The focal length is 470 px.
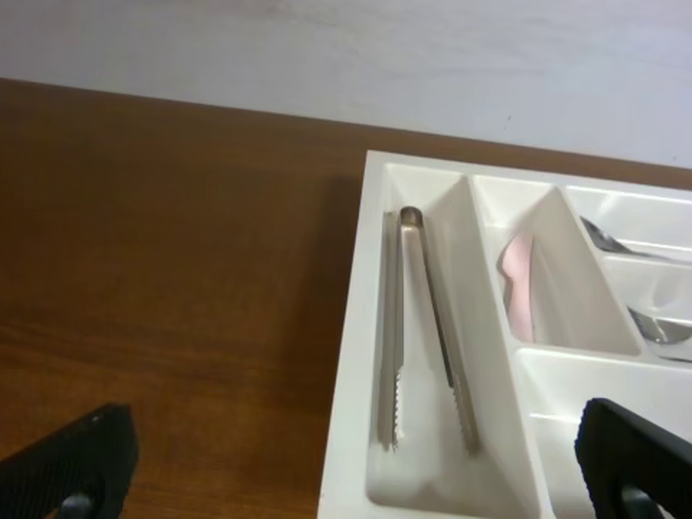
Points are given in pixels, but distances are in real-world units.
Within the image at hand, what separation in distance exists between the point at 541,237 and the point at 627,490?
35.0 centimetres

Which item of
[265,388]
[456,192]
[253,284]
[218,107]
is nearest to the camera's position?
[265,388]

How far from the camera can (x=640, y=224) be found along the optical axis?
0.414 meters

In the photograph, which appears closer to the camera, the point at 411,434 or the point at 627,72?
the point at 411,434

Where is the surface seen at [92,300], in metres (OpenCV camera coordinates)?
(-0.175, 0.029, 0.328)

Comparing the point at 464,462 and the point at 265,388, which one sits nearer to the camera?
the point at 464,462

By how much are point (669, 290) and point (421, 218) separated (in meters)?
0.197

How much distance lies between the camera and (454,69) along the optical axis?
54.6 centimetres

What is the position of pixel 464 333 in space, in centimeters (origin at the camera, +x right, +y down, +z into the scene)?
(8.1, 5.0, 31.6)

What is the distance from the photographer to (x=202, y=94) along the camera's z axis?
1.988 ft

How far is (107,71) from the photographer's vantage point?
0.604 meters

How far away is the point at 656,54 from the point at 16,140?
70.1 centimetres

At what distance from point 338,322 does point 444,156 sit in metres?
0.302

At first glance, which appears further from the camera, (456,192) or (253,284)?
(456,192)

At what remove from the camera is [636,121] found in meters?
0.552

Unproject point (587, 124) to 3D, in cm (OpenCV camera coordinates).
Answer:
(29.6, -16.5, 56.2)

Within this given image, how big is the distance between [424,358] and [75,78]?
0.593 metres

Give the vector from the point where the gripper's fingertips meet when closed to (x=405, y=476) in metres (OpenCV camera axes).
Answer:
(0.029, 0.079, 0.146)

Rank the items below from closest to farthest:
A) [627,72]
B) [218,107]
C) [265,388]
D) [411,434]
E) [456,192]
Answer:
1. [411,434]
2. [265,388]
3. [456,192]
4. [627,72]
5. [218,107]

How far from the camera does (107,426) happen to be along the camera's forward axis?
0.285 ft

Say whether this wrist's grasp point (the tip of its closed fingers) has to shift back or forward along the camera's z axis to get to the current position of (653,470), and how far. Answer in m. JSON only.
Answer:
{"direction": "back", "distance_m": 0.024}

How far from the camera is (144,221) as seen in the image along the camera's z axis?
1.327 ft

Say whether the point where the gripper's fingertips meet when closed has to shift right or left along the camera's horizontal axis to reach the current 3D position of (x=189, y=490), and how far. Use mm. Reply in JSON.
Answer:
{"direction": "left", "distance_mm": 78}

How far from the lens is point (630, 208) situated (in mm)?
406

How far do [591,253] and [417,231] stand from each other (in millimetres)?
141

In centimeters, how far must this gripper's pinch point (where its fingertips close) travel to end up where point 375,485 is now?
16.3

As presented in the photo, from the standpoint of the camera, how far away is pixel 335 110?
59.5cm
